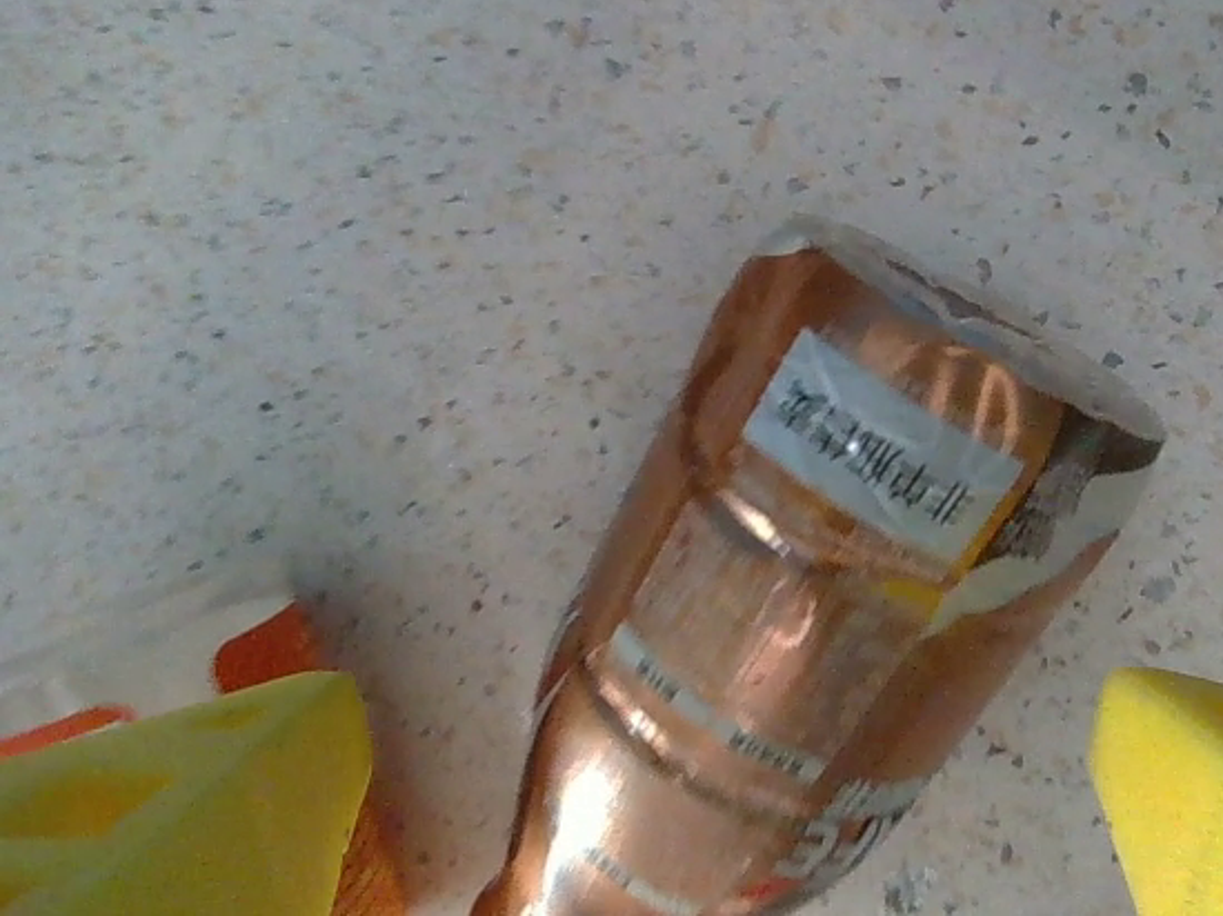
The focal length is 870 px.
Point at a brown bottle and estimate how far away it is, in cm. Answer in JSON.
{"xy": [846, 585], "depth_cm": 9.6}
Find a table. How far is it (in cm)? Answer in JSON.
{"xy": [332, 116], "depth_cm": 17.7}
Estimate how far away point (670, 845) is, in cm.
11.1
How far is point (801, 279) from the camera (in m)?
0.098
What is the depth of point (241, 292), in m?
0.185
